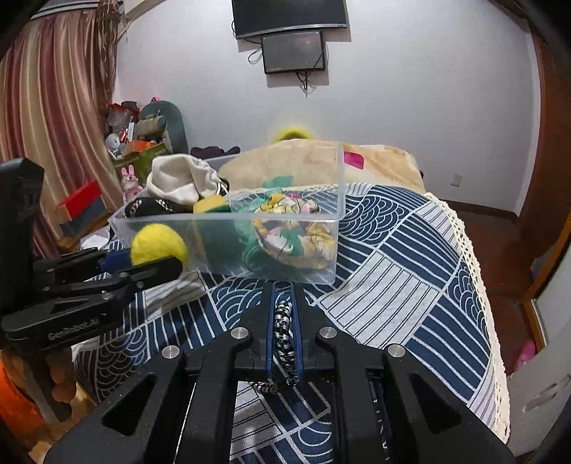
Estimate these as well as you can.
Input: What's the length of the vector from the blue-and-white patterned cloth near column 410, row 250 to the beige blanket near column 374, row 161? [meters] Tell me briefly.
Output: Roughly 0.61m.
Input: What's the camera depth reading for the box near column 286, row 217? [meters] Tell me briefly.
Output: 0.14m from the camera.
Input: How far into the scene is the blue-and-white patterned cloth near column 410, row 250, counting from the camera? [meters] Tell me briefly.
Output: Depth: 0.17m.
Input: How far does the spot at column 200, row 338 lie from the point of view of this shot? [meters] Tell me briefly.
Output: It's about 0.16m away.
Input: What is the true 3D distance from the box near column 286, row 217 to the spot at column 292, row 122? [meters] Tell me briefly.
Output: Approximately 1.47m.
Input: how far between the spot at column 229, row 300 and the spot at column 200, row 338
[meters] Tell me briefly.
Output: It's about 0.04m.
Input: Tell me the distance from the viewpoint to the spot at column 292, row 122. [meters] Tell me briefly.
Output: Approximately 1.38m.
